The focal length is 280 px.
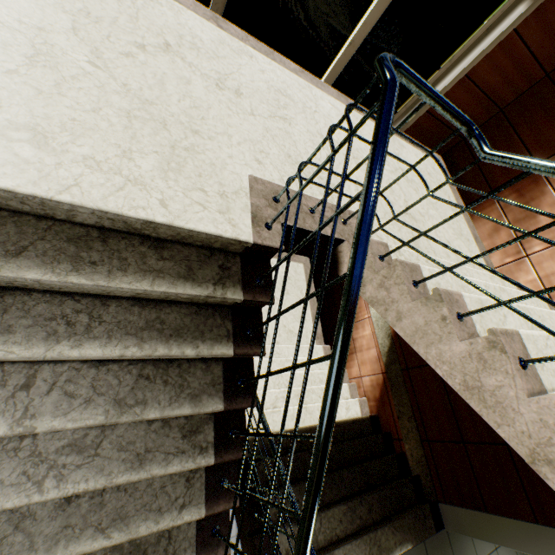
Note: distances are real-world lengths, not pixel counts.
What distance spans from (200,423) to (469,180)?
4.58 m

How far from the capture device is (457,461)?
12.0 ft

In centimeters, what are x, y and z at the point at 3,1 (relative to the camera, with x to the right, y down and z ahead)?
(-142, -143, 144)

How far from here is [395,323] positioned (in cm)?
169

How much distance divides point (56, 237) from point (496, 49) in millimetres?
4531

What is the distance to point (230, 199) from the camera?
169cm

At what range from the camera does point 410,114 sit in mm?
1424

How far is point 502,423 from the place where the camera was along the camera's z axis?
46.8 inches

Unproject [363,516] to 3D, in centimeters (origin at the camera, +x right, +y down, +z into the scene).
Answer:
(104, 288, 334)

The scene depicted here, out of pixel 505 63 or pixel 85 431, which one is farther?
pixel 505 63

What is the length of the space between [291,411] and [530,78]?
5.37 m

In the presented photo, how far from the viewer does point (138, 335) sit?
1.44 m

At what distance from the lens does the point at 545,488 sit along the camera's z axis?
294 cm

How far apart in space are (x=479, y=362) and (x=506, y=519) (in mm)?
3432

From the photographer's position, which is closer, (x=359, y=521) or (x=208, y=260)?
(x=208, y=260)

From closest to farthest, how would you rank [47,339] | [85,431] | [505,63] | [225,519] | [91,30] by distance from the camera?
1. [47,339]
2. [85,431]
3. [91,30]
4. [225,519]
5. [505,63]

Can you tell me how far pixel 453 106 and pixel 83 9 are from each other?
7.35ft

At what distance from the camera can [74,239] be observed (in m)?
1.31

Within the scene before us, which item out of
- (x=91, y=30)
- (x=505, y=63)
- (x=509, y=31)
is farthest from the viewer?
(x=505, y=63)

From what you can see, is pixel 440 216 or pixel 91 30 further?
pixel 440 216

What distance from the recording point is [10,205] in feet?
3.94

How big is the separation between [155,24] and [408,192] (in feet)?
9.07

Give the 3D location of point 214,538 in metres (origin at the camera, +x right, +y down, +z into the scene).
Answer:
(-0.41, 1.71, 1.82)
